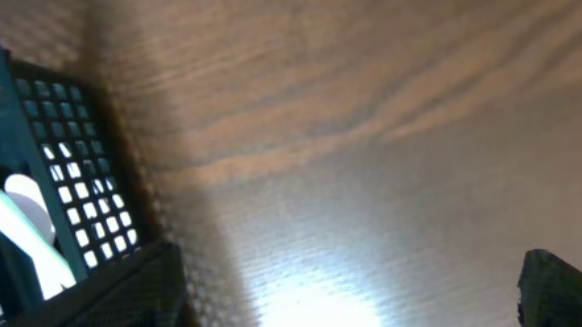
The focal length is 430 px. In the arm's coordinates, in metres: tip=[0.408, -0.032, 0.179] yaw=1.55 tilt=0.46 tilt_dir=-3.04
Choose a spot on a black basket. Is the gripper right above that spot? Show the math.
Black basket: at (16, 118)
Where the gripper would land: (365, 182)
Offset right in the picture ≈ -0.168 m
Offset up in the picture ≈ 0.038 m
Picture right, in the arm's axes = (cos(yaw), sin(yaw)) = (cos(1.55), sin(1.55)) = (0.021, 1.000)
Picture up, in the arm's axes = (-sin(yaw), cos(yaw)) = (-1.000, 0.021)
Move = offset right × picture right + offset up × picture up = -0.168 × (0.021, 1.000) + 0.038 × (-1.000, 0.021) = (-0.042, -0.167) m
Goal = tip + move = (0.408, -0.032) + (-0.042, -0.167) = (0.366, -0.199) m
Distance to move = √((-0.042)² + (-0.167)²) = 0.172 m
Lined up (within 0.02 m)? 0.172 ≥ 0.02, so no
